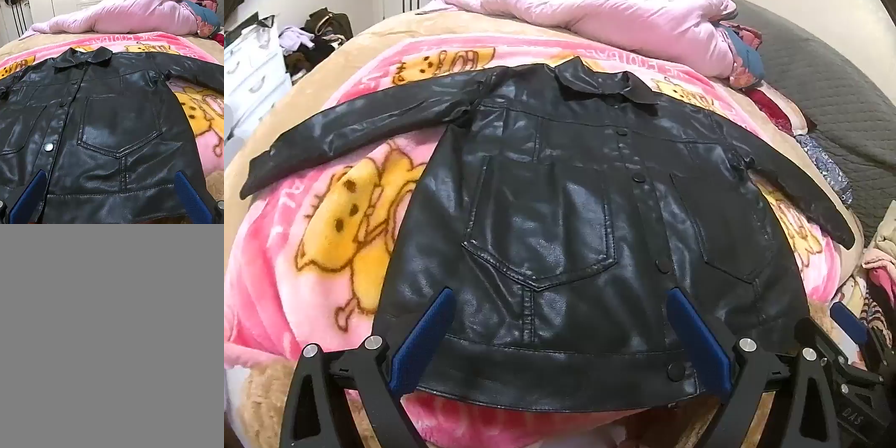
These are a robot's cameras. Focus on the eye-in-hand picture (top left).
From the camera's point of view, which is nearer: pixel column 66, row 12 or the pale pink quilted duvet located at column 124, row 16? the pale pink quilted duvet located at column 124, row 16
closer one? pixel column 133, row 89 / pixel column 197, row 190 pixel column 197, row 190
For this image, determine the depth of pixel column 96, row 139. 238 millimetres
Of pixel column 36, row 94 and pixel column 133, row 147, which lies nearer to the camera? pixel column 133, row 147
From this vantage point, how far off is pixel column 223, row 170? 190 millimetres
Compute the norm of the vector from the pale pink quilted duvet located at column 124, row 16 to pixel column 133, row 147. 874 millimetres
